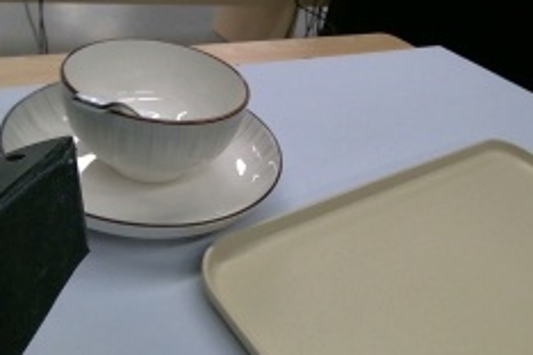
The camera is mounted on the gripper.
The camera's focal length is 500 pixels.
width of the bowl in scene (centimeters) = 10.4
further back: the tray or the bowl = bowl
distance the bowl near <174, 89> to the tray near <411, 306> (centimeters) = 21.6
